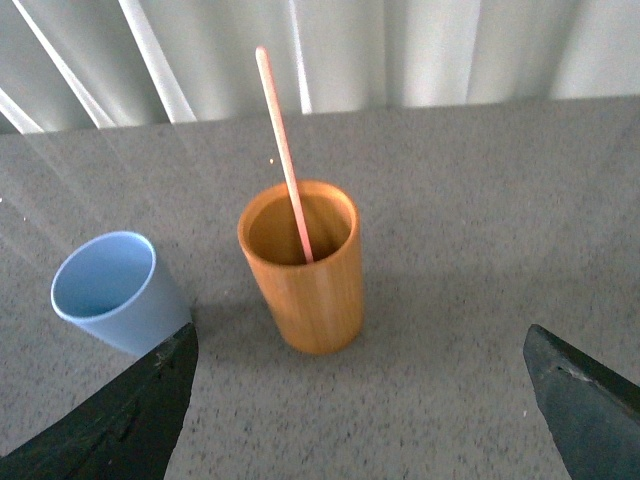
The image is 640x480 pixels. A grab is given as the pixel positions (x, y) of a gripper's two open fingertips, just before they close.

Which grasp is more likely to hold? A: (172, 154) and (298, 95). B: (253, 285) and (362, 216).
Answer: B

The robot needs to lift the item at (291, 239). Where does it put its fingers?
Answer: [[238, 249], [364, 220]]

